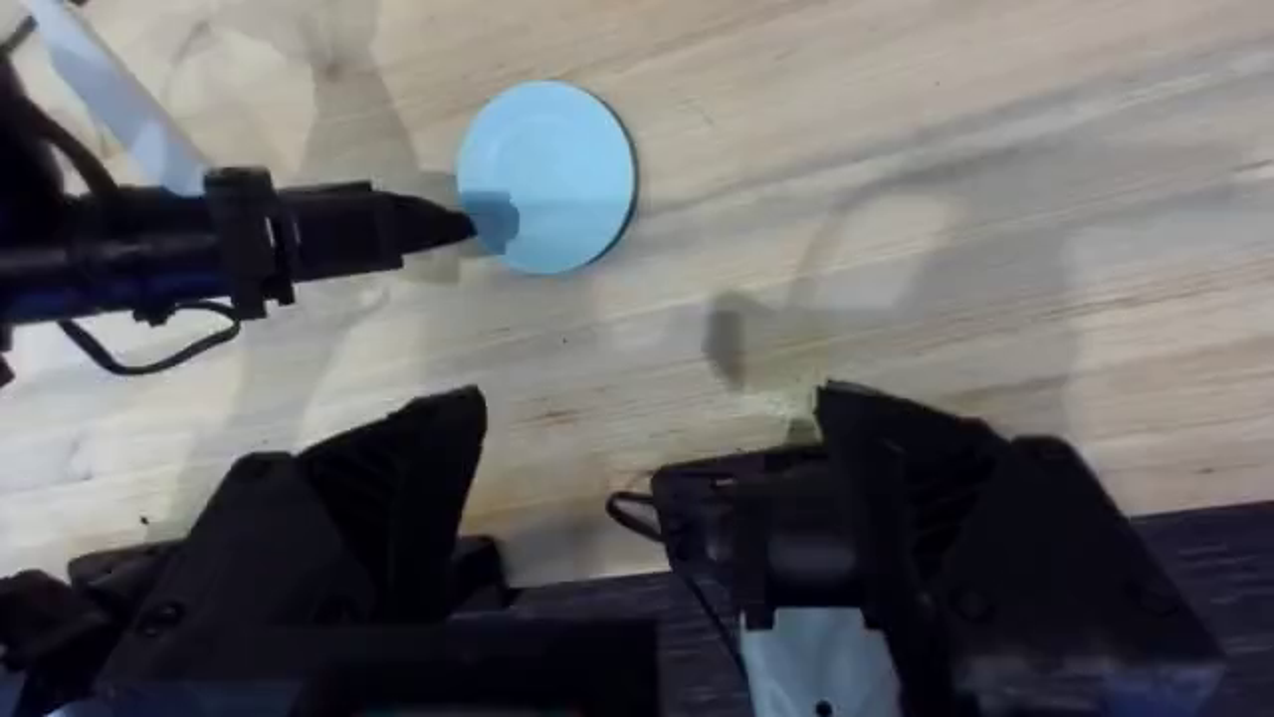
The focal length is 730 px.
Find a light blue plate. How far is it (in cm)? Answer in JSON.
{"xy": [546, 172], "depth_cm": 44.4}
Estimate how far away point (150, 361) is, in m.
0.544
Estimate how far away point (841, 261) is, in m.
0.415
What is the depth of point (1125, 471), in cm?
39.5
